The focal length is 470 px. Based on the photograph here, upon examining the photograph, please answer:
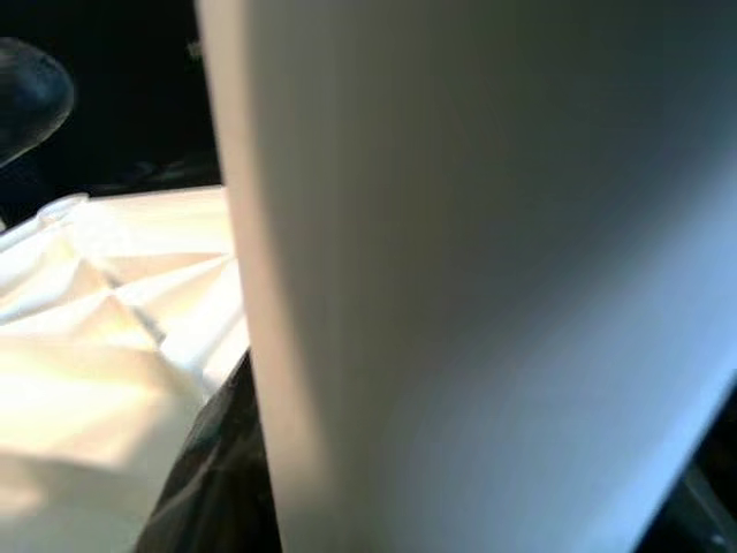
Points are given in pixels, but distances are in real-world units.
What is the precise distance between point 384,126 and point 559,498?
53 mm

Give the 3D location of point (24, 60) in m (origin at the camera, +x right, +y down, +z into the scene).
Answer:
(-0.070, -0.043, 0.094)

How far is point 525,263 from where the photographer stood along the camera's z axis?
2.01 inches

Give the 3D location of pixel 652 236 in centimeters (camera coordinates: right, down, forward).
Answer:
(3.1, -0.4, 5.0)

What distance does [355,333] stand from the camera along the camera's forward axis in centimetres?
5.6

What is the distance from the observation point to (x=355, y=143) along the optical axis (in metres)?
0.048

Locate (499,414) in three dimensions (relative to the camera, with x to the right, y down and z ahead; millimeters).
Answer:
(16, 18, 56)

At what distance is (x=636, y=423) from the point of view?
6.0 cm

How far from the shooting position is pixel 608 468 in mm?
61

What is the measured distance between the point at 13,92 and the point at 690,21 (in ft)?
0.364

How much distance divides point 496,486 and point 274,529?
0.033m

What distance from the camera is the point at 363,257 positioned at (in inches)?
2.03

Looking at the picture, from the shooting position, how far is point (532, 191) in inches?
1.91

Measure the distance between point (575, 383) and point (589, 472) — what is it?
15 mm

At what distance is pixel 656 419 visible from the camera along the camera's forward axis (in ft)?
0.198

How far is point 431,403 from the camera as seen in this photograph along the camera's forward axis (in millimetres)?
56

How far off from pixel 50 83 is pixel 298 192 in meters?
0.064
